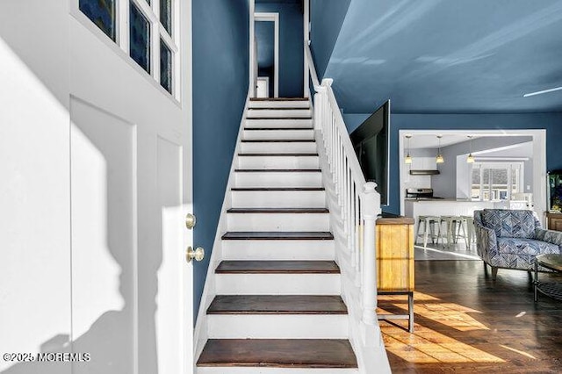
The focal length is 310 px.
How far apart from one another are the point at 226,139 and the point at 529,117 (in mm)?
5334

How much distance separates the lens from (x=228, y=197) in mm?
2600

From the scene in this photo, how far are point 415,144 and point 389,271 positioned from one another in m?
7.39

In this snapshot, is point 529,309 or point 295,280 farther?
point 529,309

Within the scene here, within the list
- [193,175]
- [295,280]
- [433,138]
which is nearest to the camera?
[193,175]

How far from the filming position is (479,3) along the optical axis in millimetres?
2213

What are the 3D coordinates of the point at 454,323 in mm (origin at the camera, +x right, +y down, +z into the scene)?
(1502, 1182, 2717)

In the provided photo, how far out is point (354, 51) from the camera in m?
2.99

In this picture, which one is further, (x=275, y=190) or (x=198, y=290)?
(x=275, y=190)

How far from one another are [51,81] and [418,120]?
5.61m

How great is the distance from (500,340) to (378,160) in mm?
1688

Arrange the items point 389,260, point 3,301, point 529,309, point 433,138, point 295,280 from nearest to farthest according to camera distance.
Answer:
point 3,301, point 295,280, point 389,260, point 529,309, point 433,138

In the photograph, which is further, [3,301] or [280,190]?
[280,190]

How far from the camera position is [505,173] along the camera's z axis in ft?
32.2

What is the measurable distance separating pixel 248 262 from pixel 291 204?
0.71 metres

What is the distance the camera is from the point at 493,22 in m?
2.47

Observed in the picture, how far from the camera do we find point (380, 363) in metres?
1.47

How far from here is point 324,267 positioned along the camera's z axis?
2.06 meters

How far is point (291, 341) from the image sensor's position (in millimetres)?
1723

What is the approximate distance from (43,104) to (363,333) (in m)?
1.58

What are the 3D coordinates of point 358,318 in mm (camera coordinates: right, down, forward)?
(400, 676, 1616)

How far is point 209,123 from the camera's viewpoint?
6.61 feet

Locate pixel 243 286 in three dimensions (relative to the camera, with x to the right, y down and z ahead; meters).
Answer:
(-0.24, 0.64, 2.03)
